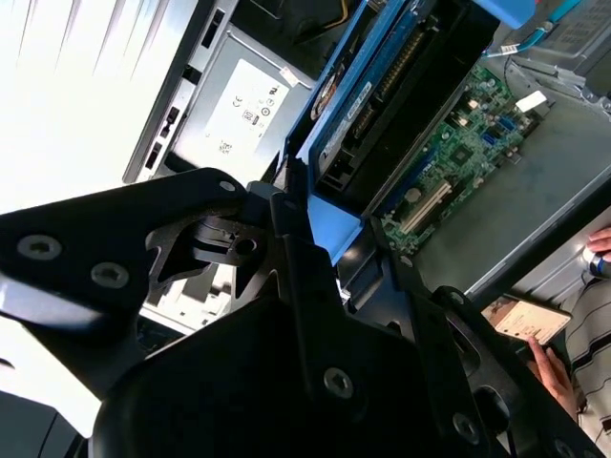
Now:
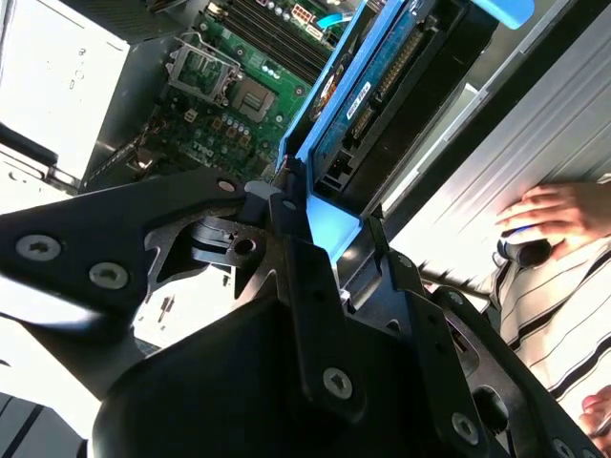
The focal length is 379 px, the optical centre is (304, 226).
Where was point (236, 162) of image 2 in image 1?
hidden
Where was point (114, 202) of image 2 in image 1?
on the gripper
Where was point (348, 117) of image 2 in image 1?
moved
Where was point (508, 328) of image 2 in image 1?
[576, 343]
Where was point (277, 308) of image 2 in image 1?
on the gripper
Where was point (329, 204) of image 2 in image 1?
moved
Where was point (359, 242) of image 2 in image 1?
moved
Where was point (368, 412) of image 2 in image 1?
on the gripper
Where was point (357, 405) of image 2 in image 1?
on the gripper
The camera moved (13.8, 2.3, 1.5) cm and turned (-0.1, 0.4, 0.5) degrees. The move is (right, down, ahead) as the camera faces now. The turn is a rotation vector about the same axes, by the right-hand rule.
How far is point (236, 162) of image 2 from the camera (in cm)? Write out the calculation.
Same point in image 1: hidden, so can't triangulate
Depth ≈ 46.6 cm
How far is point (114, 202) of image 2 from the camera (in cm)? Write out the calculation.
Same point in image 1: it moves with the camera, so can't triangulate
Depth ≈ 8.2 cm
